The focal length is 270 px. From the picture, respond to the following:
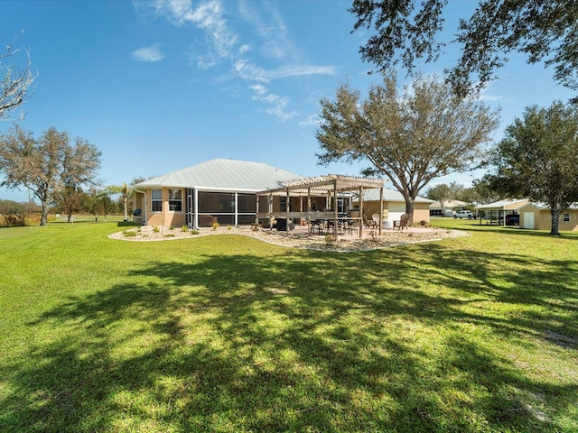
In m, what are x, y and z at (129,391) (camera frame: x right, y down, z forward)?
(-1.43, 1.57, 2.39)

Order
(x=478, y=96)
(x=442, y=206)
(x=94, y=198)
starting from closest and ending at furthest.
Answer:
(x=478, y=96) → (x=94, y=198) → (x=442, y=206)

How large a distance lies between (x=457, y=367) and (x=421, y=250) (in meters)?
7.96

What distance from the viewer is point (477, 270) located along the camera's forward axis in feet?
23.3

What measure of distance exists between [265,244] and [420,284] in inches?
278

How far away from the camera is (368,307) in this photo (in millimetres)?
4402

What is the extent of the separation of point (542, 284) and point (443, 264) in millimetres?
2160

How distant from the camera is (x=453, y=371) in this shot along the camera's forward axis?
105 inches

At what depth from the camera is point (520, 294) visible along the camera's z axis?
515cm

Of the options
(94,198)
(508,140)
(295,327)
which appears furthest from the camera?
(94,198)

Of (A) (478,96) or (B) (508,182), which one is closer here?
(A) (478,96)

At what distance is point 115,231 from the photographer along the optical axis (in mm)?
16750

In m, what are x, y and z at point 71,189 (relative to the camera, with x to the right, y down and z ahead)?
(-25.76, -3.16, 31.50)

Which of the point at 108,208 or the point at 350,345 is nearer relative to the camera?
the point at 350,345

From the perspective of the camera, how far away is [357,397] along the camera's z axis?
2283mm

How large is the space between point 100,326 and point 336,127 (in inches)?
721

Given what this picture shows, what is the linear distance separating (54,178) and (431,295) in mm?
35781

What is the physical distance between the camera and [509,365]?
2754 millimetres

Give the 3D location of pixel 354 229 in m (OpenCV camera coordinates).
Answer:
(4.20, 0.84, 17.03)

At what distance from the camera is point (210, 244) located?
11.3 m

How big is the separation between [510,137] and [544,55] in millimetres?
16974

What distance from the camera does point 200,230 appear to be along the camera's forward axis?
16344mm
